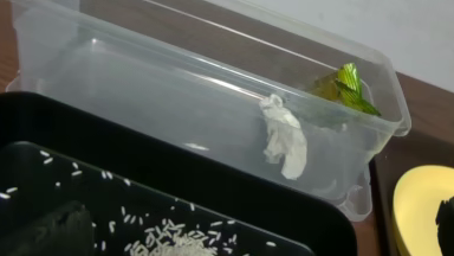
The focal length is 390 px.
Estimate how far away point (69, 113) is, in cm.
26.9
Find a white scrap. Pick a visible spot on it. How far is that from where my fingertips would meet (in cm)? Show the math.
Where the fingertips would meet: at (259, 220), depth ~ 9.5 cm
White scrap: at (287, 142), depth ~ 29.6 cm
Ahead = object depth - fingertip depth = 29.6 - 9.5 = 20.1 cm
Right of the fingertips ~ 2.0 cm
Down from the fingertips ~ 1.1 cm
Straight-line distance = sqrt(ahead**2 + right**2 + down**2) = sqrt(20.1**2 + 2.0**2 + 1.1**2) = 20.2 cm
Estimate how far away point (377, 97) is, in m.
0.337
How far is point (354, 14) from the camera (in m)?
0.580
